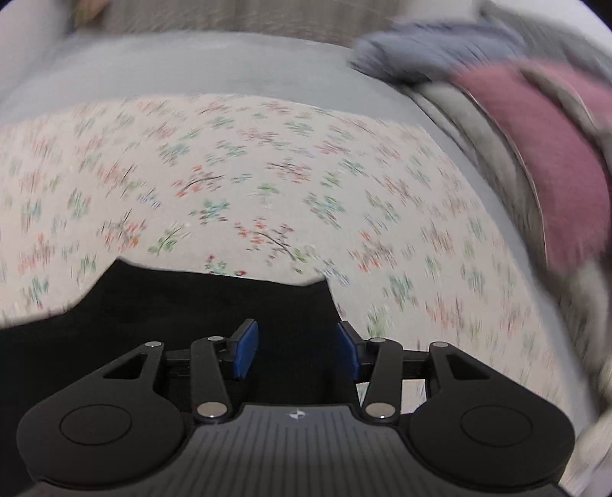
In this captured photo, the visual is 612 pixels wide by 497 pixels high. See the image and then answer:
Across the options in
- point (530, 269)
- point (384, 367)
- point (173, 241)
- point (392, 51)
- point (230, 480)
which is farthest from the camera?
point (392, 51)

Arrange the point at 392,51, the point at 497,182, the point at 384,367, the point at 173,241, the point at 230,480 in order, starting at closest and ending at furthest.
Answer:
the point at 230,480
the point at 384,367
the point at 173,241
the point at 497,182
the point at 392,51

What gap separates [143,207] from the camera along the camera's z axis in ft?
0.854

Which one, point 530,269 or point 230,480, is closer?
point 230,480

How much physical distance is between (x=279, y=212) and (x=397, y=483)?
26.9 cm

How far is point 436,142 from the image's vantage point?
504 mm

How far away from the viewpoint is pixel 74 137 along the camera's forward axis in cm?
30.7

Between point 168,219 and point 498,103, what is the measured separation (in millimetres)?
618

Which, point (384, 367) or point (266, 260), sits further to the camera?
point (266, 260)

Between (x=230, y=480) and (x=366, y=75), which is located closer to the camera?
(x=230, y=480)

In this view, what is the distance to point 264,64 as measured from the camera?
1.978ft

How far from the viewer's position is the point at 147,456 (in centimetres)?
4.5

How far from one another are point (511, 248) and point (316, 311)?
14.24 inches

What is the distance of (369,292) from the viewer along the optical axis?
0.255m

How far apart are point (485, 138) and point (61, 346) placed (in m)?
0.703

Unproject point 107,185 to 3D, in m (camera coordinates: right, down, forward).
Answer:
(-0.221, -0.088, 0.268)

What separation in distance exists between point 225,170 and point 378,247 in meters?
0.193

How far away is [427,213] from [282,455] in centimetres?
36.2

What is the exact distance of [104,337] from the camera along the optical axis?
161 millimetres

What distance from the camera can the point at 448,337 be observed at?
244mm

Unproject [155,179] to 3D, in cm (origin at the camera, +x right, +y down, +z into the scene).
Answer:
(-16.2, -9.3, 28.5)

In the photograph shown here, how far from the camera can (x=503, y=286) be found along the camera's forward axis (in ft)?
0.992

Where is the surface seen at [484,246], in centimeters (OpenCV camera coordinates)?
(26.4, -2.0, 33.8)
